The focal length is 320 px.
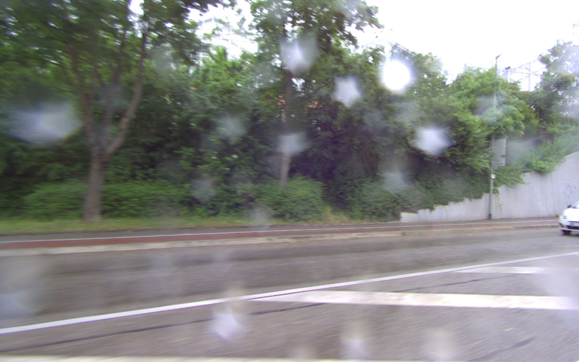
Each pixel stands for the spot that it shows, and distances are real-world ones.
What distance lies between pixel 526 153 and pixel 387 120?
12449mm

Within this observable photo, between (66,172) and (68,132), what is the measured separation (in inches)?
66.9

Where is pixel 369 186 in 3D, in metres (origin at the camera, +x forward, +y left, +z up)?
(14.66, -3.64, -0.24)

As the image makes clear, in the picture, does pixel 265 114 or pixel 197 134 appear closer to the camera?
pixel 265 114

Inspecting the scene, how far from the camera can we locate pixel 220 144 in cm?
1504

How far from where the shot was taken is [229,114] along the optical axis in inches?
556

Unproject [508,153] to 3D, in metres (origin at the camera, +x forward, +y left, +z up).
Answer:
(20.41, -14.05, 1.73)

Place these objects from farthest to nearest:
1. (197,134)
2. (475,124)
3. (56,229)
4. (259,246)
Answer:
(475,124) → (197,134) → (56,229) → (259,246)

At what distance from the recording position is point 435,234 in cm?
1060

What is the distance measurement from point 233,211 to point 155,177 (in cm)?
374

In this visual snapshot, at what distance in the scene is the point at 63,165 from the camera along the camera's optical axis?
13.0m

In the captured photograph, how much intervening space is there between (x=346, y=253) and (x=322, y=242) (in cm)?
672

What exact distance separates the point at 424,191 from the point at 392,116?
3.76m

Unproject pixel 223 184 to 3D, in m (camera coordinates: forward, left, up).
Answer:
(13.65, 2.76, -0.14)

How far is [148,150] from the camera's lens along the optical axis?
1613 cm

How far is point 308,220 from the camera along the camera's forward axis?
1271 cm

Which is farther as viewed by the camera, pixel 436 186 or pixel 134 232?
pixel 436 186

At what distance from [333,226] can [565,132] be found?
22.2 meters

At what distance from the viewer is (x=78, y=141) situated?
42.8 ft

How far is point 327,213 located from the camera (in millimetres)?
13501

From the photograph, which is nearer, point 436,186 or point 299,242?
point 299,242

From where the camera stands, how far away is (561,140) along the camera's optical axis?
2060 cm

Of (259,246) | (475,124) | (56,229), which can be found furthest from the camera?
(475,124)
